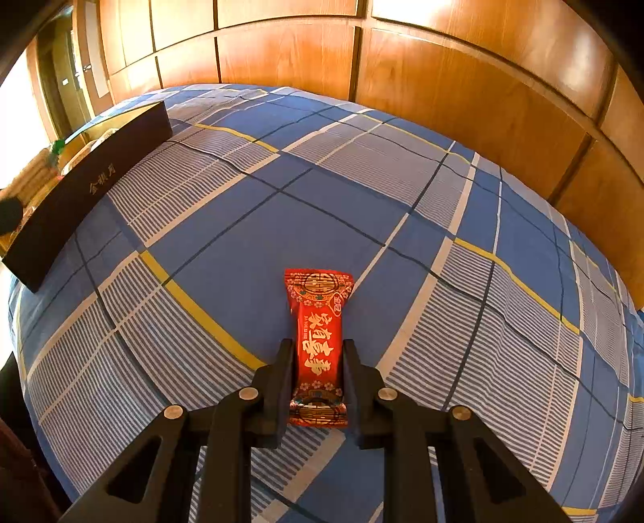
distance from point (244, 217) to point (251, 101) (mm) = 278
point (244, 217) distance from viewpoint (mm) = 168
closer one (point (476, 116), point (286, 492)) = point (286, 492)
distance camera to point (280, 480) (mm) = 82
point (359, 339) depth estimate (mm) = 125
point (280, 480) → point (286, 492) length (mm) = 7
